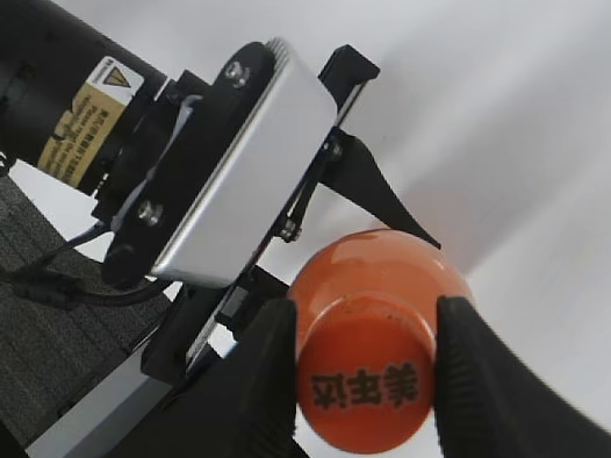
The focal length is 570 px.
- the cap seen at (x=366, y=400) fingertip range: 12mm
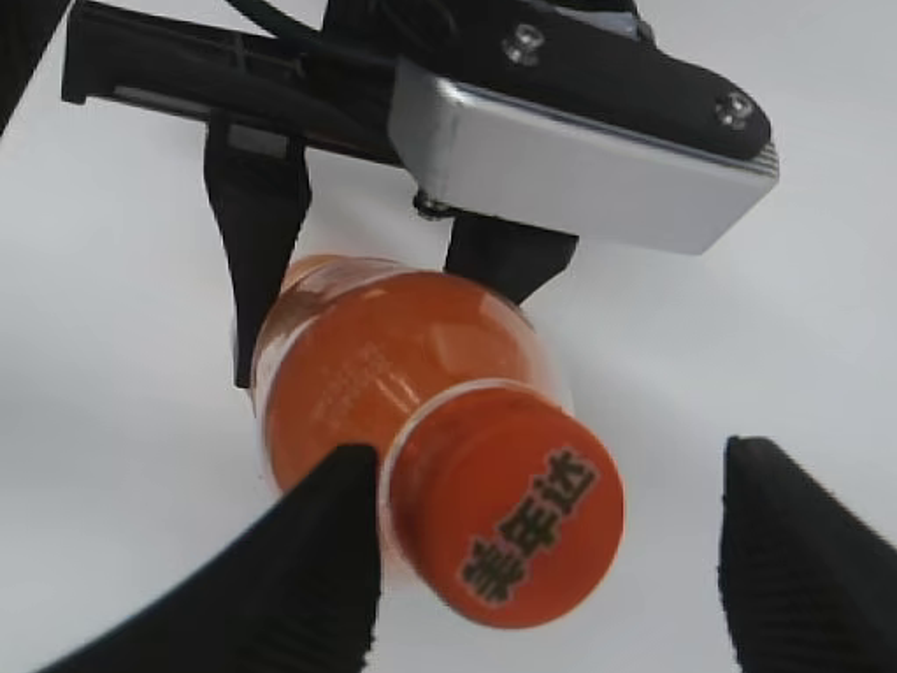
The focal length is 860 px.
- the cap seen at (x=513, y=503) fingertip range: 14mm
